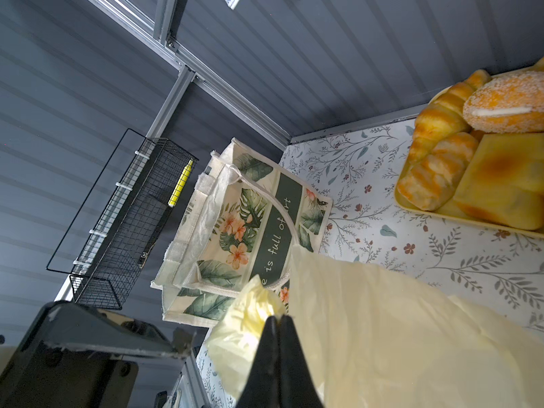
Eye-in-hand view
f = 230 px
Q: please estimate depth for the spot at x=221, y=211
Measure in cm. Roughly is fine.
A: about 36 cm
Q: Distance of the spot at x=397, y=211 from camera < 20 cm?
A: nope
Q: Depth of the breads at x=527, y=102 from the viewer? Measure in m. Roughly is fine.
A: about 0.23 m
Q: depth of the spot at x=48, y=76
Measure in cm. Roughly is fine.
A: about 54 cm
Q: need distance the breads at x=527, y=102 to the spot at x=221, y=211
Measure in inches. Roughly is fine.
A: about 15 in
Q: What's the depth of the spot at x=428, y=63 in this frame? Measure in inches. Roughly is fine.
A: about 15 in
